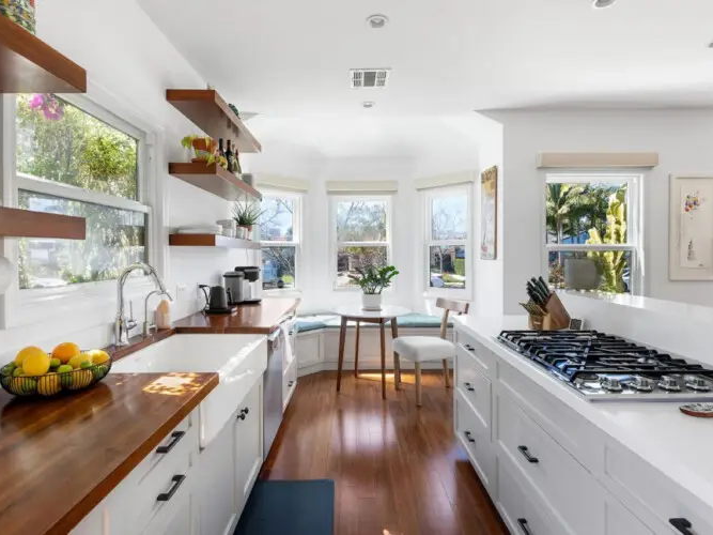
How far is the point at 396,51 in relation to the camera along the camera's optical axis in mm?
2668

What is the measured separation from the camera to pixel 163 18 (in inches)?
88.2

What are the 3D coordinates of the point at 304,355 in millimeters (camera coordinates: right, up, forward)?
(-542, -906, 4256)

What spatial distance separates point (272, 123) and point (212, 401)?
3.70m

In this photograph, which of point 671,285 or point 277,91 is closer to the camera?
point 277,91

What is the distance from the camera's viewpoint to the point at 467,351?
2.38m

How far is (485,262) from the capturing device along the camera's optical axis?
14.1 ft

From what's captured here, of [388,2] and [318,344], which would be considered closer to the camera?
[388,2]

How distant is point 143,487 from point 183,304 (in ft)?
6.17

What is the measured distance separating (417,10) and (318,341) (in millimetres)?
3157

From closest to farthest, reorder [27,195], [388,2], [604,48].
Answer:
[27,195]
[388,2]
[604,48]

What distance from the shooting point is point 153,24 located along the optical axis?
2.27 meters

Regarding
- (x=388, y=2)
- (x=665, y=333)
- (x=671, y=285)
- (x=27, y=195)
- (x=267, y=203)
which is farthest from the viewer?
(x=267, y=203)

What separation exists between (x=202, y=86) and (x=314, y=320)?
2.55 metres

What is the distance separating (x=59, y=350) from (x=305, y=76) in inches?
96.4

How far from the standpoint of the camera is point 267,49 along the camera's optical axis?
8.54 feet

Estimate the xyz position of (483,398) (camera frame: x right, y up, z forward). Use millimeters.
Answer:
(634, -654, 2095)

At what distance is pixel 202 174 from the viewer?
248cm

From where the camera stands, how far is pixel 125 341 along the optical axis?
5.93 ft

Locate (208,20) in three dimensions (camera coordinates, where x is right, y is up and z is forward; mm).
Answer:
(-818, 1365, 2279)

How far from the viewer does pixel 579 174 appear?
3879 mm

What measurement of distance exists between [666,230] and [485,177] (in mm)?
1660

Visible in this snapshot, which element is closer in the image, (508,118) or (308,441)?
(308,441)
